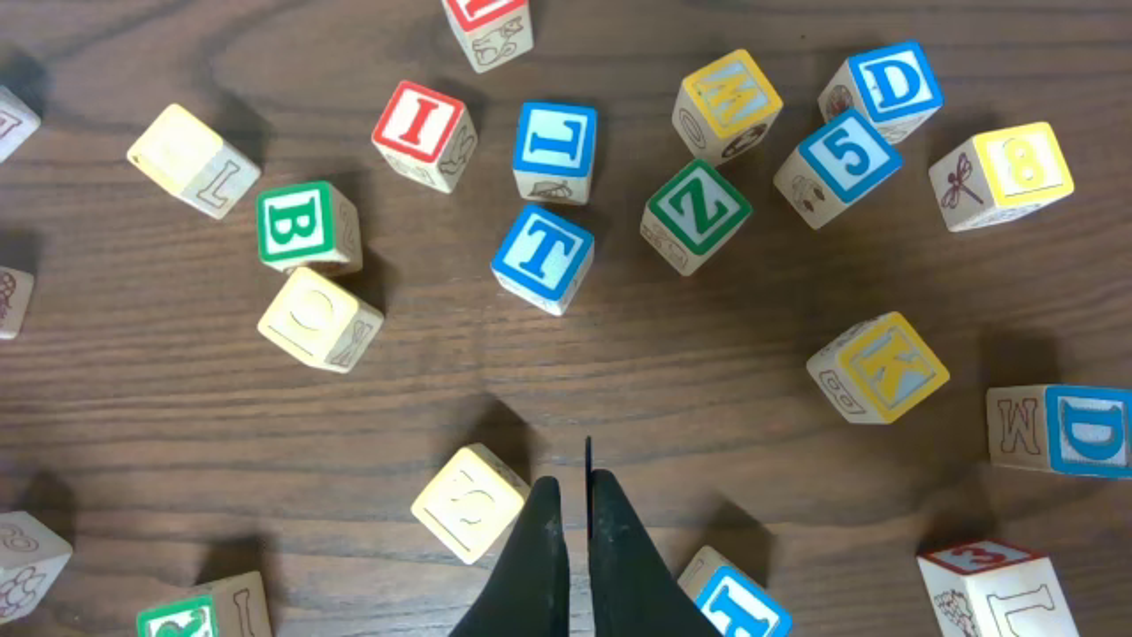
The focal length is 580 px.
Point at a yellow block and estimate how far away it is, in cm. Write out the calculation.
Pixel: (894, 368)
Opposite edges: (865, 333), (919, 400)
Apparent span = √((919 - 865)² + (400 - 333)²) = 86 px
Actual span ≈ 3.0 cm
Depth = focal length × actual span / apparent span = 580 × 3.0 / 86 = 20.2 cm
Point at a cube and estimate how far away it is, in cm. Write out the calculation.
Pixel: (183, 156)
Opposite edges: (169, 194), (217, 134)
Apparent span = √((217 - 169)² + (194 - 134)²) = 77 px
Actual span ≈ 3.1 cm
Depth = focal length × actual span / apparent span = 580 × 3.1 / 77 = 23.4 cm
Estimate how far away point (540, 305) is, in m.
0.234
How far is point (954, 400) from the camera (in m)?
0.231
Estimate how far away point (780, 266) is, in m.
0.244
